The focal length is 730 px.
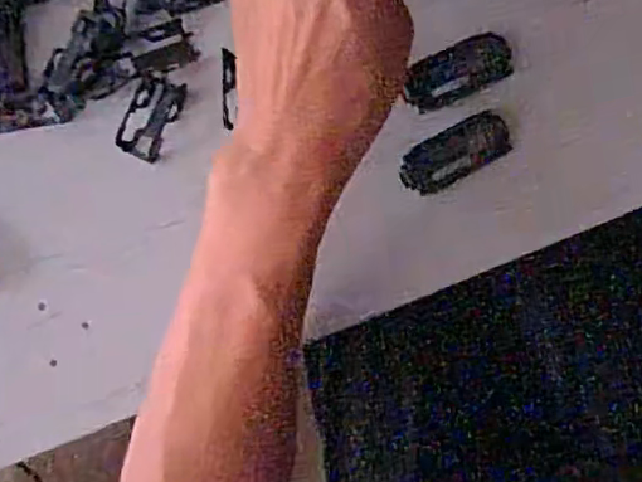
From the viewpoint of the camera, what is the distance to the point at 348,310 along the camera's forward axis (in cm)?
34.0

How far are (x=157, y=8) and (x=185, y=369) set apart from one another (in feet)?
0.571

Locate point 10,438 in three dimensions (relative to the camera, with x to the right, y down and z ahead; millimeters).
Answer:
(-144, 92, 388)

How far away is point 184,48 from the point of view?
35.7cm

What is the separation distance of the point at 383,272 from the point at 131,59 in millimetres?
156

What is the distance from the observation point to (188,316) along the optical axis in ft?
0.933

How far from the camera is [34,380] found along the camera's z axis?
381 mm

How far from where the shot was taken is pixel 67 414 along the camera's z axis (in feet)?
1.241

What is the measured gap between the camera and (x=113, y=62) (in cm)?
35.9

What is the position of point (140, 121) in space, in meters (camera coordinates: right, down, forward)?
(-0.083, -0.058, 0.360)

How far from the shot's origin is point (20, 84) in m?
0.369

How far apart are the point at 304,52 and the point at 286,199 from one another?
53mm

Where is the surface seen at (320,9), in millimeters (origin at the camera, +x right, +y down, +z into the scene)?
(0, -79, 243)

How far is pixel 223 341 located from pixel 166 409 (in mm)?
33

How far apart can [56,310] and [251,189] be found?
0.159 metres

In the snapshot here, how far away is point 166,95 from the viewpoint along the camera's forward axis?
0.359m

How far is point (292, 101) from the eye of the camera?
0.257 metres
